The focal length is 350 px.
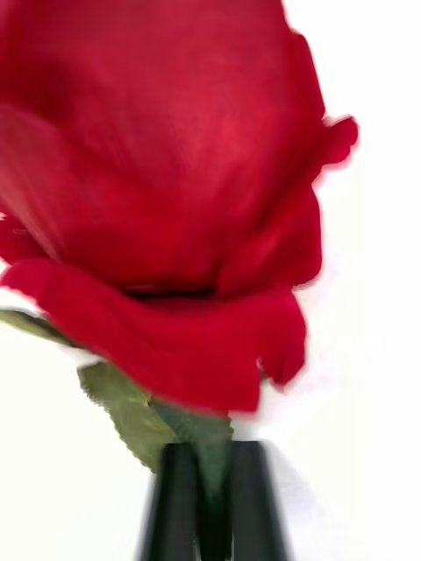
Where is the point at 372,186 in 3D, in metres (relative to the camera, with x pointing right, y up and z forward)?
(0.049, 0.028, 0.100)

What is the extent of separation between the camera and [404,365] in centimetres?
9.9

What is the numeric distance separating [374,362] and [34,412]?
0.107 meters

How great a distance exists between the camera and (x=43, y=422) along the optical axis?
111 mm

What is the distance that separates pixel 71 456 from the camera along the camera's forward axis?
0.362ft

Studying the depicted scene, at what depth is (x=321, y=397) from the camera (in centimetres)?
10.2

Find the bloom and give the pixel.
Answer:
(167,175)

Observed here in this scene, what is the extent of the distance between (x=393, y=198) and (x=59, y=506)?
0.141 m

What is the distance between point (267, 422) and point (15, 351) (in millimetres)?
84

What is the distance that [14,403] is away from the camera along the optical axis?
113 mm

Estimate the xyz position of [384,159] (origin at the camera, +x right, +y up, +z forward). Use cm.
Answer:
(5.2, 3.6, 10.0)

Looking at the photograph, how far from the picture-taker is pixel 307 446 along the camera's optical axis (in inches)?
4.01

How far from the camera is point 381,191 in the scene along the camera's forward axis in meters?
0.100

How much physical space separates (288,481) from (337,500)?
15 mm

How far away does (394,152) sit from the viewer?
9.9cm
